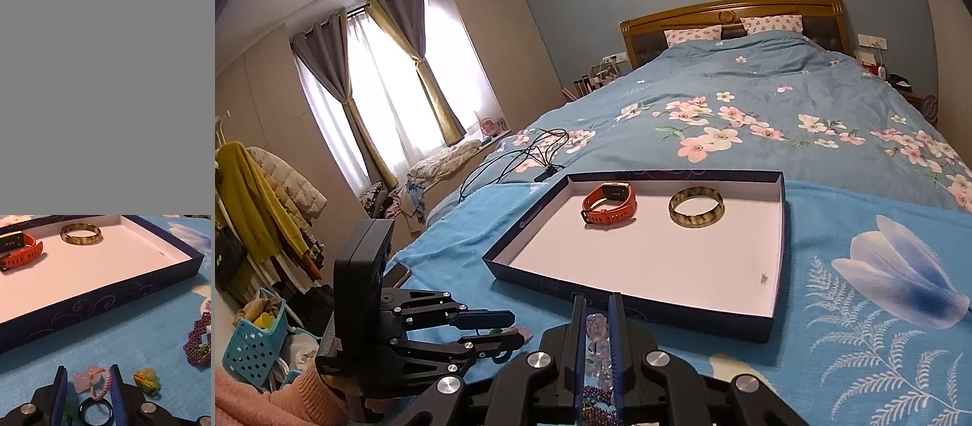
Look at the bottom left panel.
<question>Quick one: depth of the pink stone at pixel (x=94, y=382)? Answer in mm. Format: JSON</question>
<answer>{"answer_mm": 131}</answer>
<question>What distance separates the dark blue tray at pixel (x=53, y=314) from the camera? Answer in mm. Format: JSON</question>
<answer>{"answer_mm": 140}</answer>
<question>What's the range from the camera to pixel (x=91, y=376)? Answer in mm. Format: JSON</question>
<answer>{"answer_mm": 132}</answer>
<question>How far away does the yellow-green charm at pixel (x=147, y=382) sit from the point where this was shot? Answer in mm. Format: JSON</question>
<answer>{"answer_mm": 125}</answer>
<question>How far away from the viewer does pixel (x=119, y=248) sit? Answer in mm. Format: JSON</question>
<answer>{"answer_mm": 261}</answer>
<question>Given pixel (x=190, y=323) and pixel (x=70, y=248), return the one closer to the camera. Format: JSON</question>
<answer>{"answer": "pixel (x=190, y=323)"}</answer>
<question>What's the as-the-crow-flies distance from the dark blue tray at pixel (x=53, y=314) to the pink stone at pixel (x=94, y=382)? Answer in mm. Format: JSON</question>
<answer>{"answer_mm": 57}</answer>
